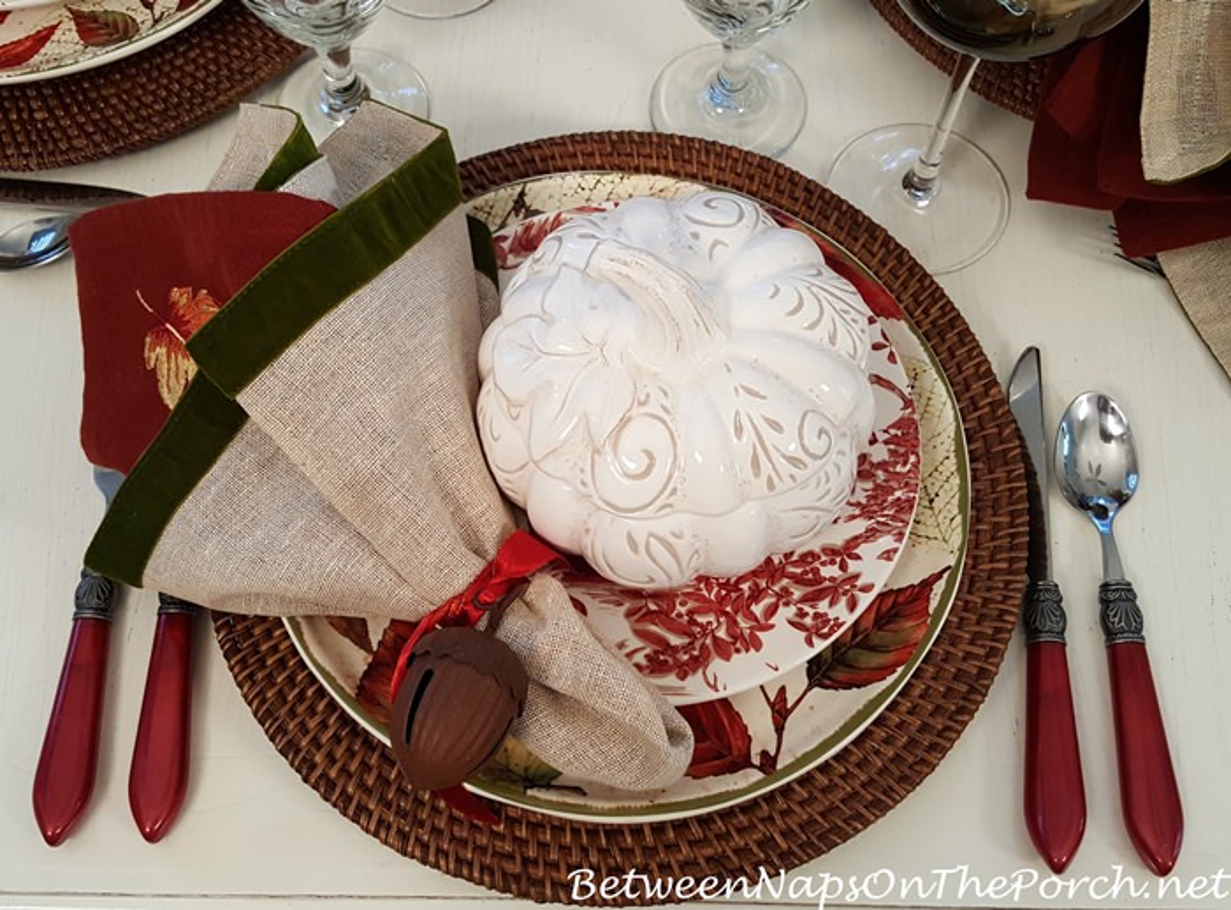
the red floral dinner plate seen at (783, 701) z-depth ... 65.3 cm
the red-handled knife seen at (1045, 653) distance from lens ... 68.7 cm
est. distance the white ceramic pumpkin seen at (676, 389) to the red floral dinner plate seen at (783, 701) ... 14.4 cm
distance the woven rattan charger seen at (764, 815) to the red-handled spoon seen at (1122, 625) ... 18.5 cm
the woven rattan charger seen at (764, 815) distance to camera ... 64.4 cm
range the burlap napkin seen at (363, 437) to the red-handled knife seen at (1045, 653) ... 30.6 cm
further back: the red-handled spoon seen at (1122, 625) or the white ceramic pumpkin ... The red-handled spoon
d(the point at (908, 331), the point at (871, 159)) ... 14.8 cm
